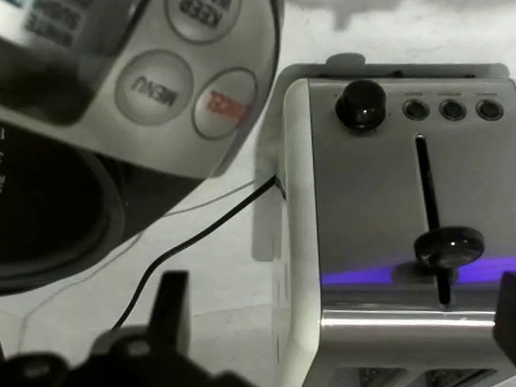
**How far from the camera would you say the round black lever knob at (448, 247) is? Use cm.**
27.5 centimetres

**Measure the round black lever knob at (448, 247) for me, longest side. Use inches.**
1.2 inches

